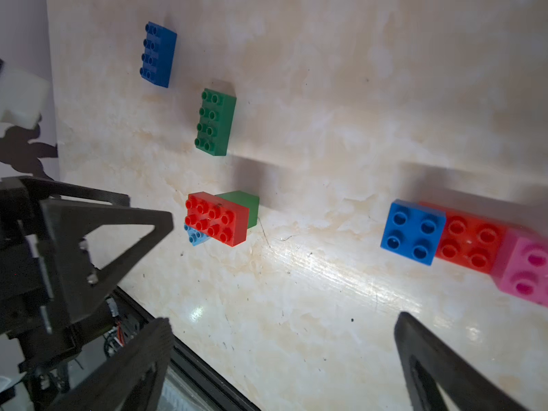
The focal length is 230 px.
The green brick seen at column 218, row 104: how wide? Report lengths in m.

0.036

